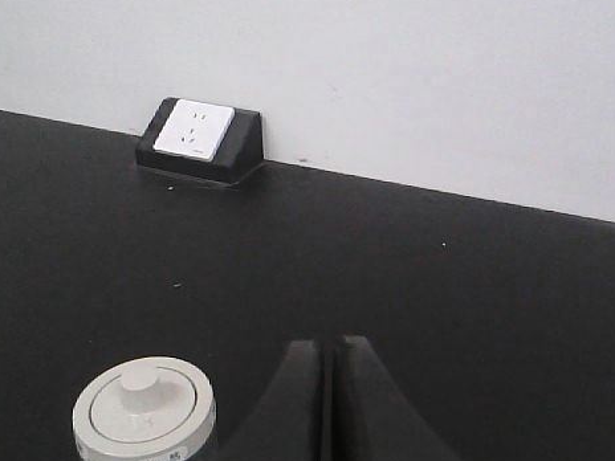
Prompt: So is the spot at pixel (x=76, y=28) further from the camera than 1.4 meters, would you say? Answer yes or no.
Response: no

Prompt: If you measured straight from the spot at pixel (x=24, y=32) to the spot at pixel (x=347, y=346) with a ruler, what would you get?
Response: approximately 0.995 meters

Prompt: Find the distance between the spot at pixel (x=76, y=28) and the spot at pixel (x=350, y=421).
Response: approximately 0.948 meters

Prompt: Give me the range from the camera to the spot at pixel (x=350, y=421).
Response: approximately 0.092 meters

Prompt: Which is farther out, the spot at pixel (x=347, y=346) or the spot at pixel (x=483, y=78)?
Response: the spot at pixel (x=483, y=78)

